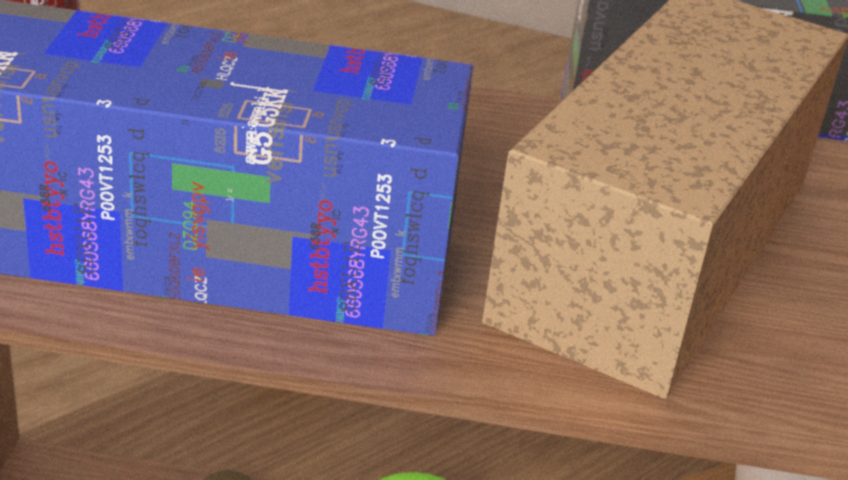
Measured in 3D, the distance from the spot at pixel (585, 13) to the box at (659, 187) is 0.34 metres.
Of the pair the spot at pixel (711, 31) and the spot at pixel (243, 77), the one farther out is the spot at pixel (711, 31).
The image puts the box at (659, 187) at a depth of 0.43 metres.
Relative to the camera, the spot at pixel (18, 413) is deeper than the spot at pixel (366, 165) by 1.50 metres.
For the spot at pixel (761, 270) versus the spot at pixel (641, 477), the deeper object is the spot at pixel (641, 477).
Relative to the camera, the spot at pixel (585, 13) sits at a depth of 0.76 metres.
